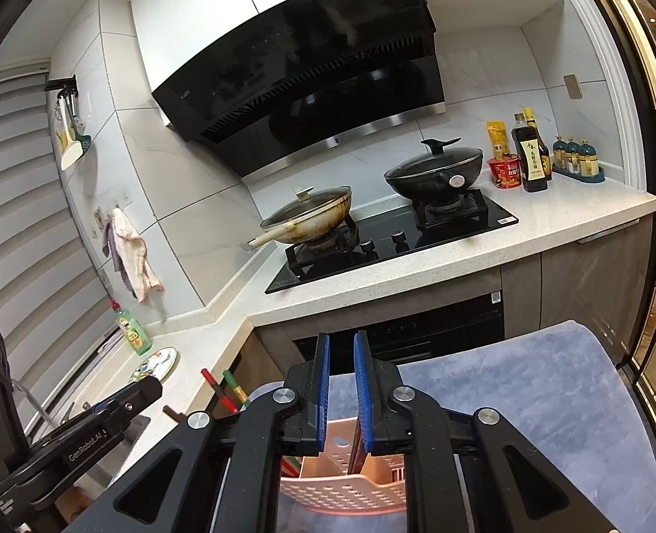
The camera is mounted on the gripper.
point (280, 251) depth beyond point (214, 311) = 41 cm
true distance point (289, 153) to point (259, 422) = 109 cm
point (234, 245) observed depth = 101 cm
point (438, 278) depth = 59 cm
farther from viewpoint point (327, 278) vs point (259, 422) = Point (327, 278)
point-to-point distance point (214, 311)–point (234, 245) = 30 cm
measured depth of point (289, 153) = 103 cm
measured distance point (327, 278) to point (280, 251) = 51 cm
